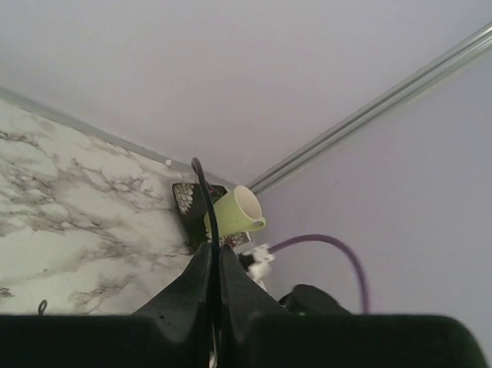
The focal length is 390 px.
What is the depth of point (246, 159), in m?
0.98
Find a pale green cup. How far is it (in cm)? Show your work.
Location: (237, 208)
Opposite edges: (234, 188), (243, 231)
Size in the image = √((243 − 234)² + (231 − 188)²) = 44 px
True size ≈ 8.9 cm
Depth = focal length × true size / size in the image = 390 × 8.9 / 44 = 78.9 cm
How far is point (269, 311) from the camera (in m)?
0.08
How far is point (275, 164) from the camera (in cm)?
102.7
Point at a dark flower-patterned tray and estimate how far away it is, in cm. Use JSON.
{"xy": [187, 193], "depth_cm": 82.1}
